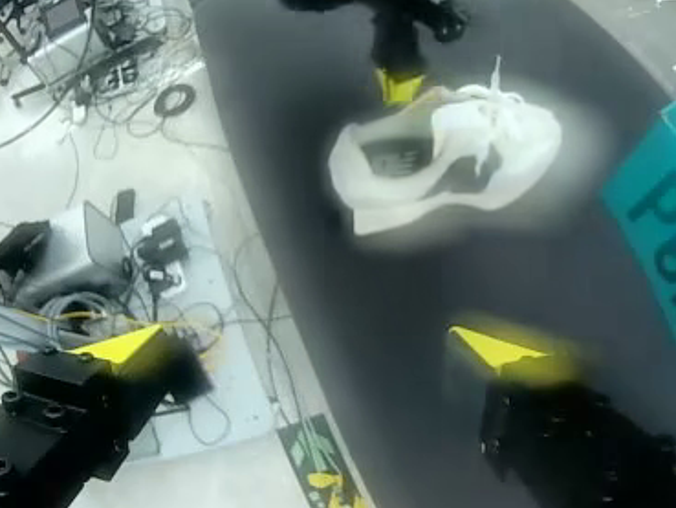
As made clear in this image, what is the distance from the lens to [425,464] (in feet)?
1.103

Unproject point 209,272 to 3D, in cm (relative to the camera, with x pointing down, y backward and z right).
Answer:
(6.2, -111.3, -38.0)

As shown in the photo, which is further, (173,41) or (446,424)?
(173,41)

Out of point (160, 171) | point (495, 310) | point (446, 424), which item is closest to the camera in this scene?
point (446, 424)

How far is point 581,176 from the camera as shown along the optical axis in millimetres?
421

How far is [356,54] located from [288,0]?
353 millimetres

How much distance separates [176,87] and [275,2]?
1.176m

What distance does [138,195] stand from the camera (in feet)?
4.406

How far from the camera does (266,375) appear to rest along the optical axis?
3.479 feet

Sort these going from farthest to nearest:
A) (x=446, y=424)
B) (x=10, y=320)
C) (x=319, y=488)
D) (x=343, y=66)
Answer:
1. (x=319, y=488)
2. (x=10, y=320)
3. (x=343, y=66)
4. (x=446, y=424)

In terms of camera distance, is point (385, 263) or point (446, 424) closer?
point (446, 424)

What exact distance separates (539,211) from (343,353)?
27.3cm

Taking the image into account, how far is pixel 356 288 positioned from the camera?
0.402 metres

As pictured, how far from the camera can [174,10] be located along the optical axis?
175.2cm

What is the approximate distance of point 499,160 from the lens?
36.4 centimetres

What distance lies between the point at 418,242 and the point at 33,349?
97.6 cm

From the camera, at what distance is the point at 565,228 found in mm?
401

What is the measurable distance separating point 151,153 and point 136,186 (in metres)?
0.157

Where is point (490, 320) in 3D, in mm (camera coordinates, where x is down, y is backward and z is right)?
(72, -378, 157)

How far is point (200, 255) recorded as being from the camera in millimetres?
1133

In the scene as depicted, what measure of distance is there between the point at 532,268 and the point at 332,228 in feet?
0.751

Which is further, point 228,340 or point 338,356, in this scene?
point 228,340

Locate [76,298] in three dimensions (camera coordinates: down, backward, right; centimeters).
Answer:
(16.0, -94.9, -76.0)
